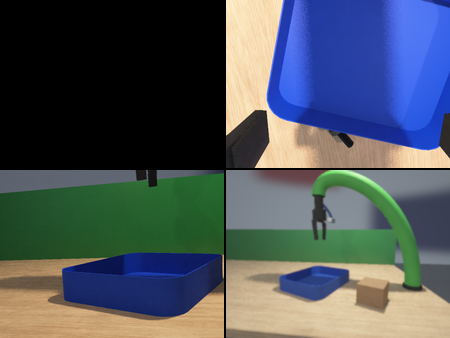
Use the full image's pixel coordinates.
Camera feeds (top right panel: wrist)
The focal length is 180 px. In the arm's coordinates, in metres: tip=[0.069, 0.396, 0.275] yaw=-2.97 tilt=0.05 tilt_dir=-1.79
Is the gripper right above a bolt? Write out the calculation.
Bolt: at (343, 138)
Spot straight below the gripper: (341, 60)
Gap right in the image ~ 0.005 m
Gap up in the image ~ -0.151 m
Image right, in the arm's axes = (cos(yaw), sin(yaw)) = (cos(-2.97), sin(-2.97)) = (-0.985, -0.171)
Image up, in the arm's axes = (-sin(yaw), cos(yaw)) = (0.171, -0.985)
Move = gap right * image right + gap up * image up = 0.005 * (-0.985, -0.171) + (-0.151) * (0.171, -0.985) = (-0.031, 0.148) m
Goal = tip + move = (0.069, 0.396) + (-0.031, 0.148) = (0.038, 0.544) m
Distance to move = sqrt((-0.031)**2 + 0.148**2) = 0.151 m
Lined up (within 0.02 m)? 0.151 >= 0.02, so no
